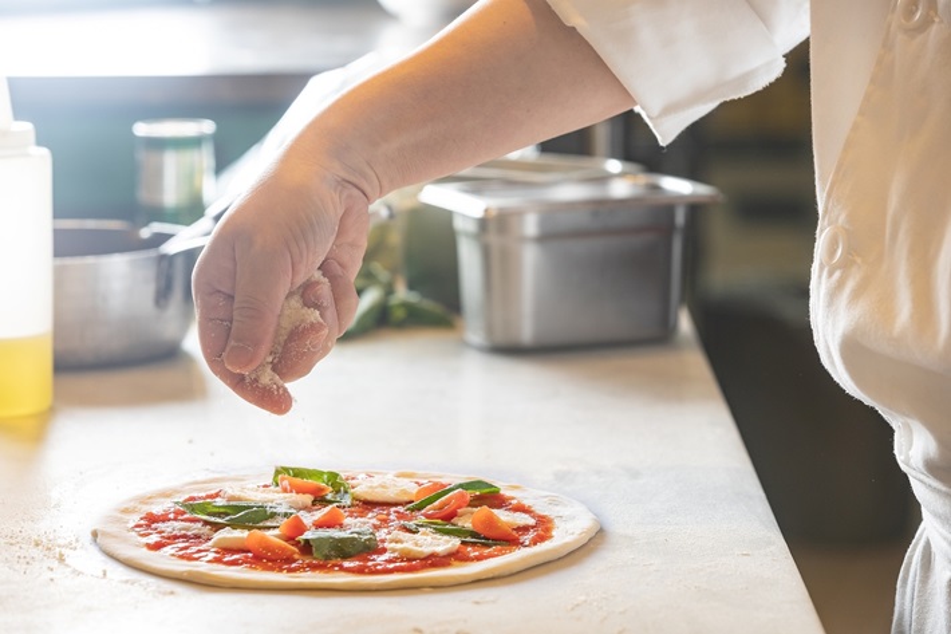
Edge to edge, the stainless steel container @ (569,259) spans 0.18 m.
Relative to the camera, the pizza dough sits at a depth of 1.17 m.
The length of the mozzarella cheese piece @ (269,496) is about 0.05 m.
